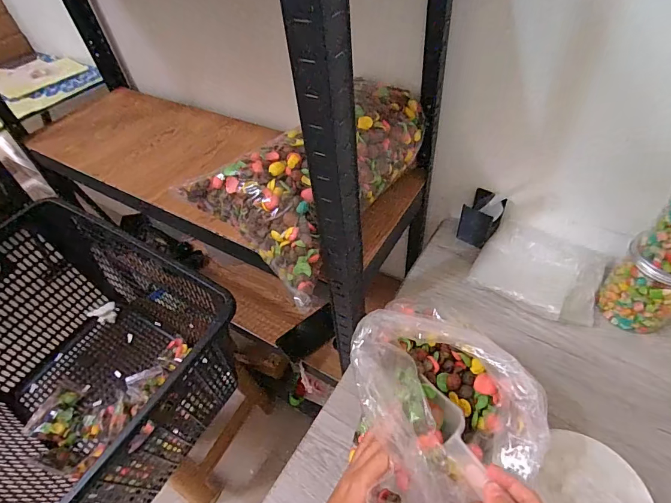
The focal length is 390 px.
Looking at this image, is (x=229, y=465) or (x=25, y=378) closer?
(x=25, y=378)

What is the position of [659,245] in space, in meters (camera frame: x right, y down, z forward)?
(0.401, -0.008, 0.484)

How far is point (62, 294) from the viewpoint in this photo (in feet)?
3.099

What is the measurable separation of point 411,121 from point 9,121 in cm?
95.2

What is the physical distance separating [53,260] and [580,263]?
108.2cm

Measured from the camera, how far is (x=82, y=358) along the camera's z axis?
3.139 feet

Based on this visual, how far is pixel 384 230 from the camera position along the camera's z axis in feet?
2.041

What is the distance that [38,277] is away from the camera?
89.4cm

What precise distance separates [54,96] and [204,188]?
81.1 centimetres

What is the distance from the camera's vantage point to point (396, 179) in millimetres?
614

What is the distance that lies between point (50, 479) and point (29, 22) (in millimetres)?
1335

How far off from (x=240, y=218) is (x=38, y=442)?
0.712 m

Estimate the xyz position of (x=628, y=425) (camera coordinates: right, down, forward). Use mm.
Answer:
(371, 221, 495)

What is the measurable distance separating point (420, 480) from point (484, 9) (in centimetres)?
58.2

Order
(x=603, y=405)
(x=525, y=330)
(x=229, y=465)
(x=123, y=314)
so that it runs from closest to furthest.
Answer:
(x=603, y=405), (x=525, y=330), (x=123, y=314), (x=229, y=465)

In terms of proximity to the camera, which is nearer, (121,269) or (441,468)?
(441,468)

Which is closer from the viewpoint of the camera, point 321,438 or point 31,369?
point 321,438

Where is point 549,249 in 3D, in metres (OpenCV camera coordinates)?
(0.340, -0.003, 0.620)

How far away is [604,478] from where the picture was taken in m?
0.424

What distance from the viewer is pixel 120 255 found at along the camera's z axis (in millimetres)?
1014

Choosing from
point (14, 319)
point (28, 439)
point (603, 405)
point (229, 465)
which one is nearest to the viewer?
point (603, 405)

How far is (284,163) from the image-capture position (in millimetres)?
506

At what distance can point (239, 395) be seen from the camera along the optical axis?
45.75 inches
